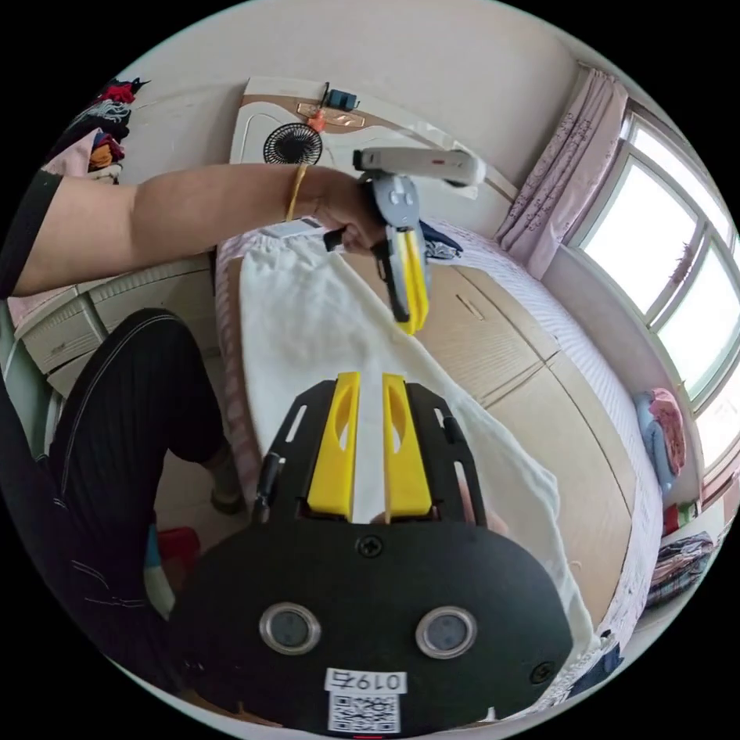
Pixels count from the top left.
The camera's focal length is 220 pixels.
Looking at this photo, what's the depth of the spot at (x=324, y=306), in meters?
0.477 m.

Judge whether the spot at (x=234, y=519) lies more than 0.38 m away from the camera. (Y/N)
Y.

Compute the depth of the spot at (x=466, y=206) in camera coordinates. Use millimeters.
1916 mm.

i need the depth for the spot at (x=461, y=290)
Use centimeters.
89.4 cm.

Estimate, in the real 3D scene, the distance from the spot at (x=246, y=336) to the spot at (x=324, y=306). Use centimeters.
18.8 cm.

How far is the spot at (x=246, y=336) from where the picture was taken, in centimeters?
35.4 cm.

